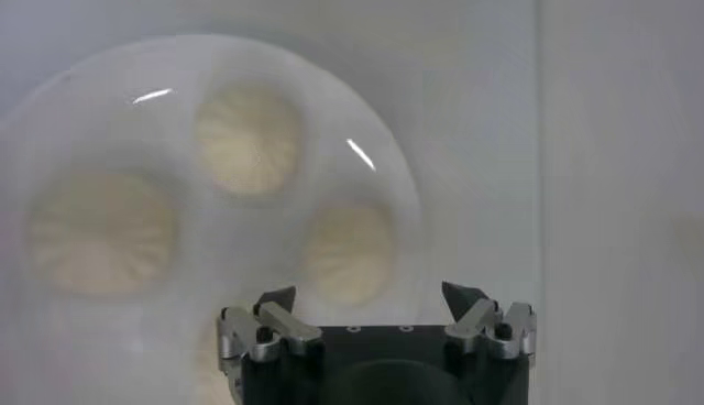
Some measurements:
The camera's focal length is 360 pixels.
the bun span across (inches): 3.1
spatial distance the bun at (249, 138) to the plate at (99, 329) (inches): 6.6
camera depth of the bun (inches): 11.1
